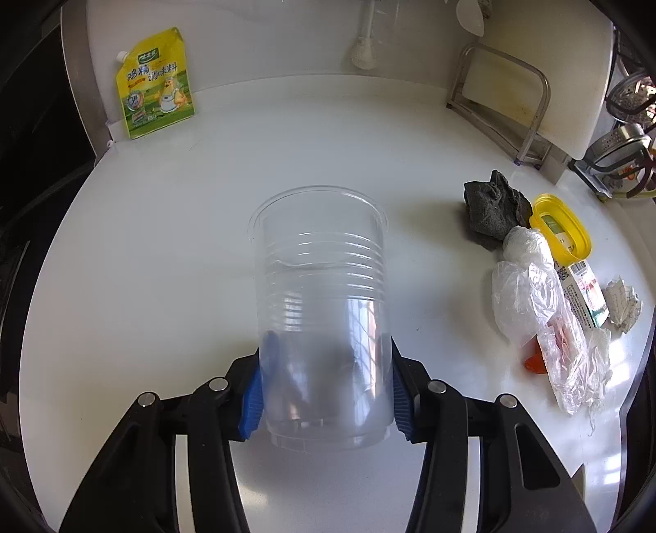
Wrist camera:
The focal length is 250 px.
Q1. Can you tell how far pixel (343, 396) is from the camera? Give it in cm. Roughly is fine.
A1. 8 cm

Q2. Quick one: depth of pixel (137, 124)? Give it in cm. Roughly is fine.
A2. 27 cm

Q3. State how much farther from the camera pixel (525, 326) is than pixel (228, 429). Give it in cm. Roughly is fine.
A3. 5 cm

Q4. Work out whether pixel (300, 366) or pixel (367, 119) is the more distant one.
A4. pixel (367, 119)

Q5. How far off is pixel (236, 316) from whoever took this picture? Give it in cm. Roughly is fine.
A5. 14 cm

